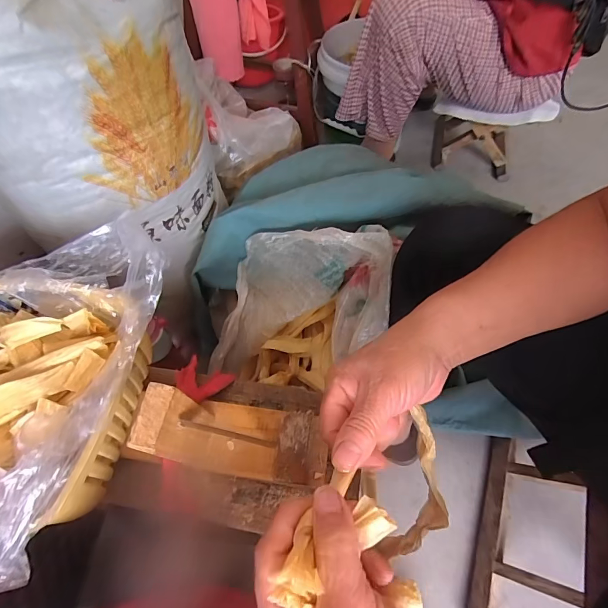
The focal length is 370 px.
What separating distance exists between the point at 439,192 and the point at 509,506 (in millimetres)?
525

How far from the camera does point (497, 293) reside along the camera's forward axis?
287mm

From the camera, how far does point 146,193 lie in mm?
487

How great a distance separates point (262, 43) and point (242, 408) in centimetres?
111.5

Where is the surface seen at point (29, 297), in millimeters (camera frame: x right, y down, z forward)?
(-237, -5, 323)

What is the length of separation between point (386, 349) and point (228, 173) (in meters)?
0.634

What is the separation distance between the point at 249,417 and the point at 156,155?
0.347 meters

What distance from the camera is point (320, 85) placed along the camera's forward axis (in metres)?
1.006

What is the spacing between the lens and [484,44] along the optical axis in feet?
2.266

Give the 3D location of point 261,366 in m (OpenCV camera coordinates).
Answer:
(-0.059, 0.087, 0.520)

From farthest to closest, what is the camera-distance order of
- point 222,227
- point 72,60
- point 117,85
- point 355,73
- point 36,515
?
point 355,73 → point 222,227 → point 117,85 → point 72,60 → point 36,515

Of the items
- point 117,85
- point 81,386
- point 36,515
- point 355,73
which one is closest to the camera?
point 36,515

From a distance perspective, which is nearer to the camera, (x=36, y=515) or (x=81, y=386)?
(x=36, y=515)

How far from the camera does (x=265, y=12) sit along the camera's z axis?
3.224ft

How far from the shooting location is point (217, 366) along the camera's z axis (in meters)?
0.526

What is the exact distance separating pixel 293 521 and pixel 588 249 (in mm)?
287

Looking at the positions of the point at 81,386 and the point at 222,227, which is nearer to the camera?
the point at 81,386

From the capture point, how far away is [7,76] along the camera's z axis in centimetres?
34.6

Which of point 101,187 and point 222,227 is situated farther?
point 222,227

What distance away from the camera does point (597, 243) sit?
28.6 cm

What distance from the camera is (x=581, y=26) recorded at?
658 mm

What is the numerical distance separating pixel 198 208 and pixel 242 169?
245mm

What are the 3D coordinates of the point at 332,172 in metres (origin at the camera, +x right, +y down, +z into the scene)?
(0.047, -0.216, 0.615)
